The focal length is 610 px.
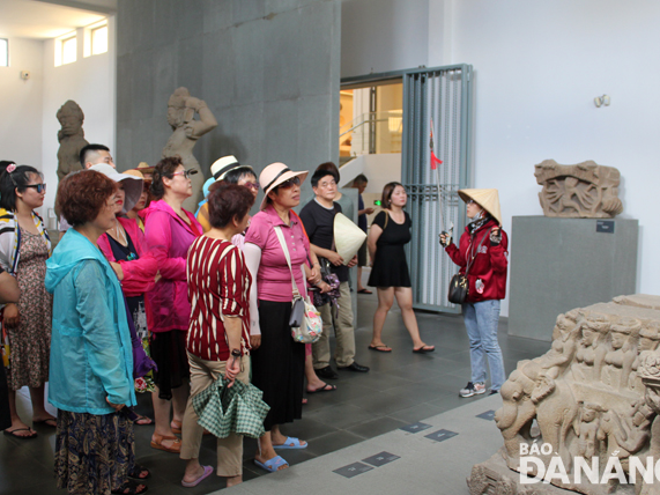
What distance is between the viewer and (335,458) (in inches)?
128

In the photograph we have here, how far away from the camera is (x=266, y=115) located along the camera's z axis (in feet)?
25.0

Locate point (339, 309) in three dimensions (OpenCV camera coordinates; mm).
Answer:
(78, 523, 5177)

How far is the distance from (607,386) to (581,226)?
397 centimetres

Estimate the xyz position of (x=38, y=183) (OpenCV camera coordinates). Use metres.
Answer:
(-1.72, -0.38, 3.60)

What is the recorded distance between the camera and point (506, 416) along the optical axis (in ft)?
9.00

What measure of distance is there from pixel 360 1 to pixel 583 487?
27.4 ft

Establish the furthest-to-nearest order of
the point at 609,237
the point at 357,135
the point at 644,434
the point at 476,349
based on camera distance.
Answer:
the point at 357,135
the point at 609,237
the point at 476,349
the point at 644,434

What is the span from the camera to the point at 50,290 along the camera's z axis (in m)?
2.46

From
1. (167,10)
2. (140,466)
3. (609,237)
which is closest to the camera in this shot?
(140,466)

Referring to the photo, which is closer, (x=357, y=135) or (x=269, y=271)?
(x=269, y=271)

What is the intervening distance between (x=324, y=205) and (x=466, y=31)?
4.49 meters

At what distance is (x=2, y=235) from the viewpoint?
3465 millimetres

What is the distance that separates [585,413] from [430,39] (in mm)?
6747

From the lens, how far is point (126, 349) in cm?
248

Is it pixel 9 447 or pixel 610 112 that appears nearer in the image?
pixel 9 447

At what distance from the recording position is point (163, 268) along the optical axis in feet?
11.4

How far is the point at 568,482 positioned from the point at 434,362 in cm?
312

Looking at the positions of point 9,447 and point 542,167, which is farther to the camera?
point 542,167

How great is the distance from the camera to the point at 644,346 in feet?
8.50

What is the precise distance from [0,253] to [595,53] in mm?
6335

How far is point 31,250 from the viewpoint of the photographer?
3.59m

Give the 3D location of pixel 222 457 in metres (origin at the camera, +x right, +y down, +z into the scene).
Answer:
(-0.52, 1.01, 2.94)
